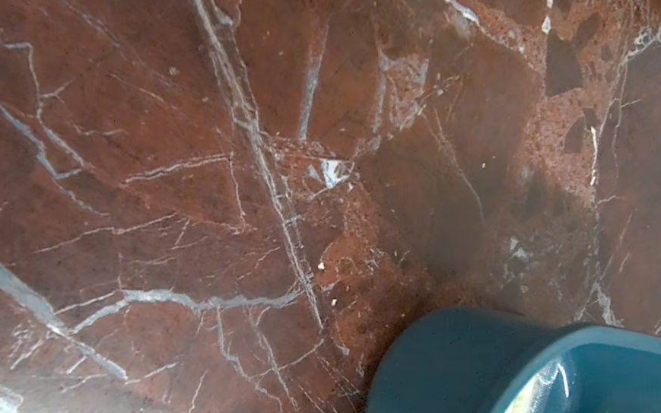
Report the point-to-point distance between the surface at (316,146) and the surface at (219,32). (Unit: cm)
About 4.8 centimeters, straight-line.
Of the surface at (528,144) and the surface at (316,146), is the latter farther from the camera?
no
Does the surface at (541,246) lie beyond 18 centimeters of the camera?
yes
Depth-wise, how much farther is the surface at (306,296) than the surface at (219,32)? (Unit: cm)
The surface at (306,296) sits 3.0 centimeters further back.
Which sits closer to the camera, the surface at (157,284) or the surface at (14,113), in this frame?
the surface at (14,113)
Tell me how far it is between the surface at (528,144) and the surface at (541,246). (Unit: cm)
I'd say 4.9 centimeters.
